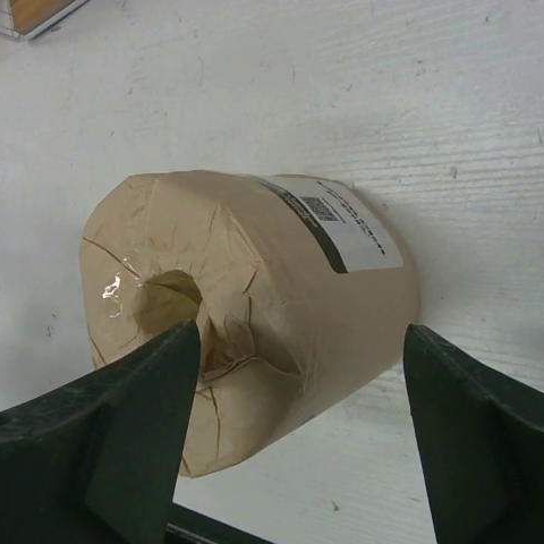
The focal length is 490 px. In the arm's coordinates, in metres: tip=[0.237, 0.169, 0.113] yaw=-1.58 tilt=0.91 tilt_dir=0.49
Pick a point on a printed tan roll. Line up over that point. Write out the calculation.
Printed tan roll: pixel (265, 257)
Spot straight below the gripper: (307, 329)
Gap right in the picture ≈ -0.010 m
Gap up in the picture ≈ 0.022 m
Picture right, in the arm's axes = (cos(yaw), sin(yaw)) = (cos(-1.58), sin(-1.58)) = (-0.009, -1.000)
Picture up, in the arm's axes = (-sin(yaw), cos(yaw)) = (1.000, -0.009)
Move = gap right × picture right + gap up × picture up = -0.010 × (-0.009, -1.000) + 0.022 × (1.000, -0.009) = (0.022, 0.010) m
New position = tip + move = (0.237, 0.169) + (0.022, 0.010) = (0.259, 0.179) m
Length of the move = √(0.022² + 0.010²) = 0.024 m
Already lined up (within 0.02 m)? 0.024 ≥ 0.02, so no
